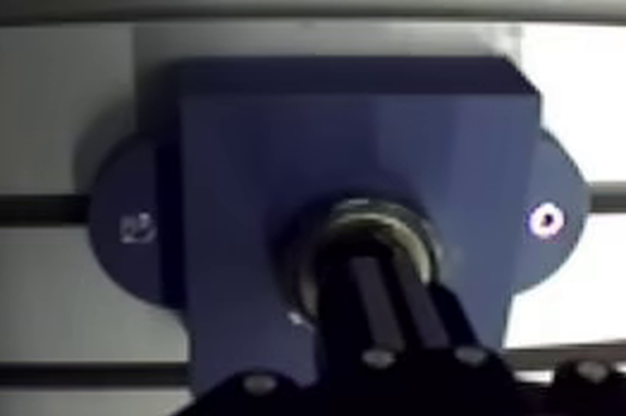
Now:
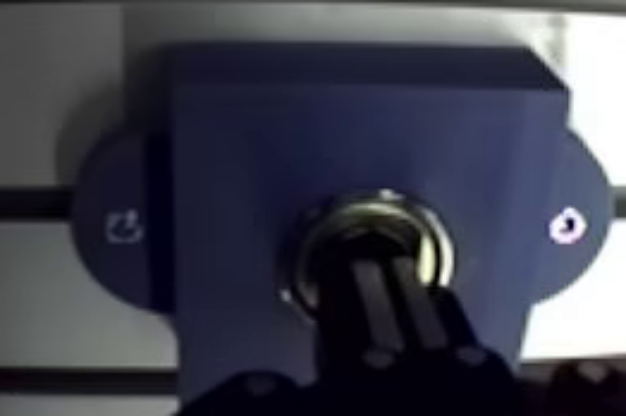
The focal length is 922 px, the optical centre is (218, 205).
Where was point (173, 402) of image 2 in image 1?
[184, 393]
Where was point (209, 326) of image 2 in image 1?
[216, 322]
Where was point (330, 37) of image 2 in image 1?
[317, 50]
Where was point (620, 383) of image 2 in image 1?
on the gripper
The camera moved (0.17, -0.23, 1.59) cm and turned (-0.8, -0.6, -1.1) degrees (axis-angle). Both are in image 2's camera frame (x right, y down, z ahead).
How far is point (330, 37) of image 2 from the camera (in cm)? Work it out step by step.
In image 1: (317, 50)
Lens distortion: small
Corrected for the turn = (317, 50) rotated by (0.8, 0.6, 1.1) degrees = (330, 39)
Parallax in y = 39 - 37 = 2 px, too small to triangulate
Depth ≈ 18.1 cm
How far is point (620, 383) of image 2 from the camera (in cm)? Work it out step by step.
In image 1: it moves with the camera, so can't triangulate
Depth ≈ 12.7 cm
